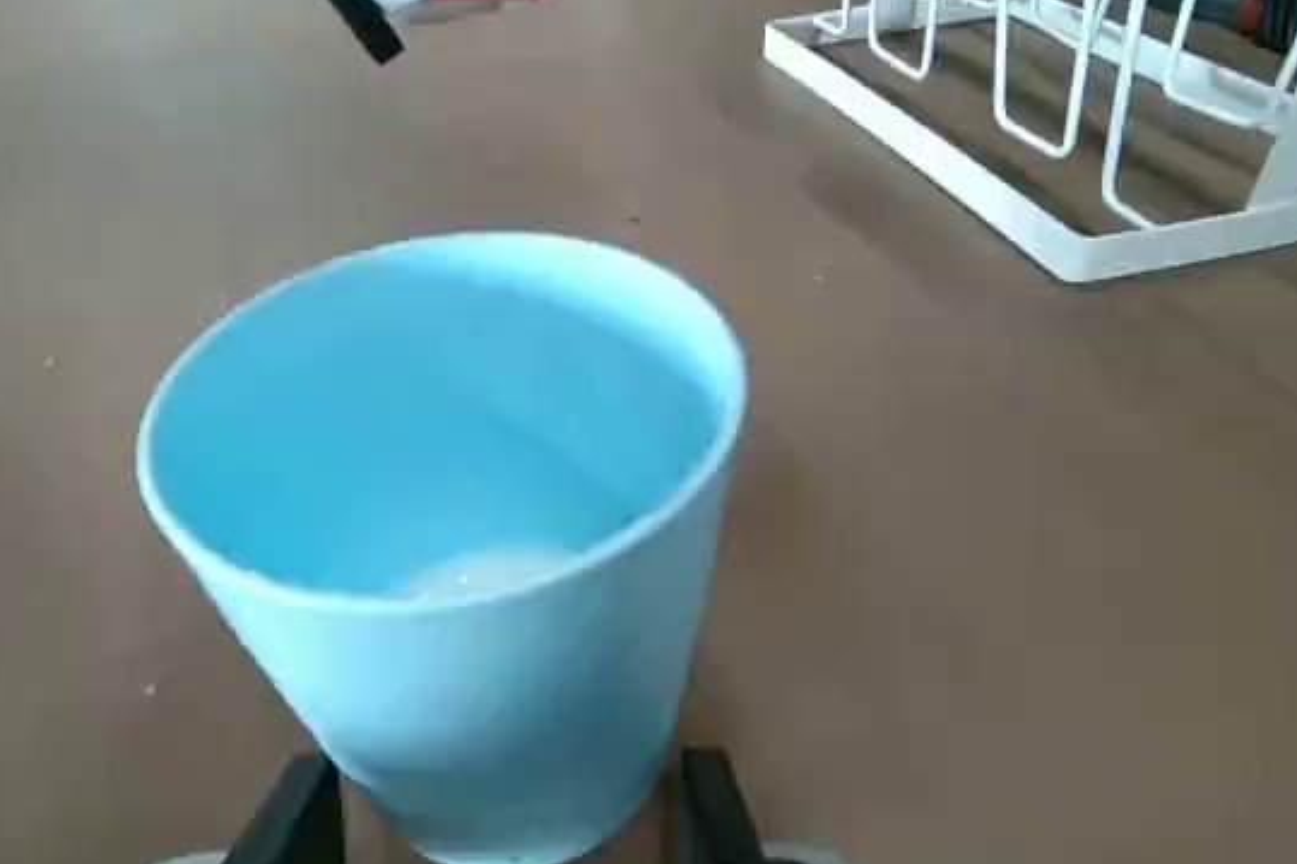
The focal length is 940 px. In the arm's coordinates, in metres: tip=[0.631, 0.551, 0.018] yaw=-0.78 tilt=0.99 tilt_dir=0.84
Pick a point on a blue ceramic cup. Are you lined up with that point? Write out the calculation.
Blue ceramic cup: at (492, 691)
Where the gripper would land if lowered straight down: (522, 815)
Gap right in the picture ≈ 0.005 m (measured in the arm's xy plane; from this camera angle, the point appears left of the landing spot)
Gap up in the picture ≈ -0.023 m (measured in the arm's xy plane; from this camera angle, the point appears above the landing spot)
Picture right, in the arm's axes = (cos(yaw), sin(yaw)) = (cos(-0.78), sin(-0.78)) = (0.711, -0.703)
Picture up, in the arm's axes = (-sin(yaw), cos(yaw)) = (0.703, 0.711)
Move = gap right * picture right + gap up * picture up = 0.005 * (0.711, -0.703) + (-0.023) * (0.703, 0.711) = (-0.013, -0.020) m
Goal = tip + move = (0.631, 0.551) + (-0.013, -0.020) = (0.618, 0.531) m
Length of the move = sqrt((-0.013)^2 + (-0.020)^2) = 0.024 m
Lined up (within 0.02 m)? 0.024 >= 0.02, so no
